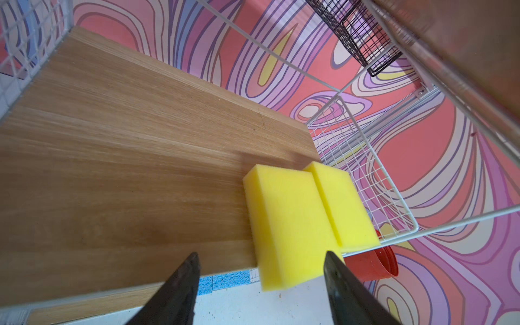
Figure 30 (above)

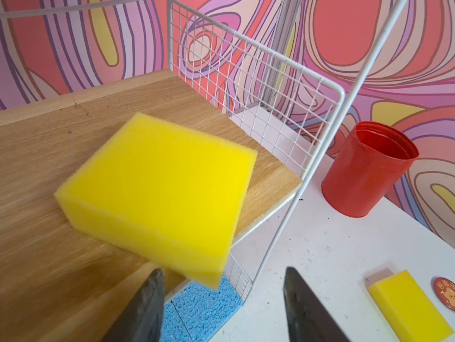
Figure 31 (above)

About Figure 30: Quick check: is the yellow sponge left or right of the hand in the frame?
right
